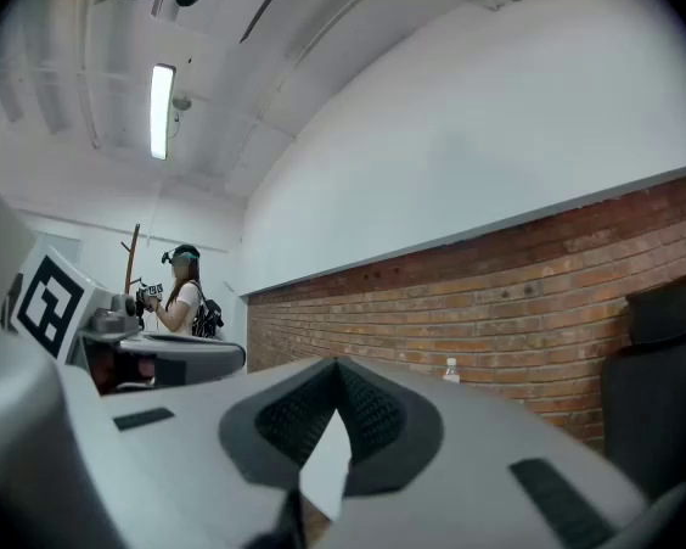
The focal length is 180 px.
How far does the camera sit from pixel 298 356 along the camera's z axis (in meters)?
1.417

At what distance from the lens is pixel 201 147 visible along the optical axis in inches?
69.07

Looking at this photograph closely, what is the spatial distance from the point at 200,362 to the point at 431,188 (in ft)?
2.677

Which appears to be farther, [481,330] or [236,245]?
[236,245]

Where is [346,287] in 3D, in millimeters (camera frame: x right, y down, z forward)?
(19, 83, 1128)

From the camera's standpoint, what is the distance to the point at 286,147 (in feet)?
6.556

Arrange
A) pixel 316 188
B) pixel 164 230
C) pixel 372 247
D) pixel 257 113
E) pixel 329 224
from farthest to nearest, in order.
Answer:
pixel 164 230, pixel 257 113, pixel 316 188, pixel 329 224, pixel 372 247

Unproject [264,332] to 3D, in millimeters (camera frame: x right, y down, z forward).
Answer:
(-914, 695, 2002)

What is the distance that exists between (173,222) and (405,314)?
10.972ft

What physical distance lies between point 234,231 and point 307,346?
2.463 m

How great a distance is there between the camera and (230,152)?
1.952 meters

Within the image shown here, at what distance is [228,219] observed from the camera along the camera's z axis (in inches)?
107.39

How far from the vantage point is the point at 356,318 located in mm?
1036

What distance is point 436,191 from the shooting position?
2.074ft

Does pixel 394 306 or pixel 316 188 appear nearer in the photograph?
pixel 394 306

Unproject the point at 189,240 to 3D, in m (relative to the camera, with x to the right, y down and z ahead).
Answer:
(-2.354, -0.502, 2.258)

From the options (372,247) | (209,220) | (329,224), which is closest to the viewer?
(372,247)

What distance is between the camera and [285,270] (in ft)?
4.782

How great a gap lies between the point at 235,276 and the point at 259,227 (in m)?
1.018

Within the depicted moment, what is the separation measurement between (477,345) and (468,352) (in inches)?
1.70

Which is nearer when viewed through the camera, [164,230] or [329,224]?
[329,224]

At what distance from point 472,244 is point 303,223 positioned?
110.8cm

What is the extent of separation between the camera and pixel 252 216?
8.465ft
